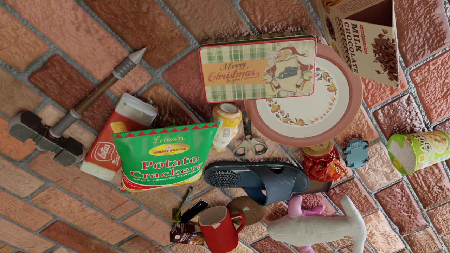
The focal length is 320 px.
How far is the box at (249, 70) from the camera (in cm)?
58.5
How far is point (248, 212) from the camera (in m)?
0.876
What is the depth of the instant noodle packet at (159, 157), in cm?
68.0
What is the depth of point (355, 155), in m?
0.767
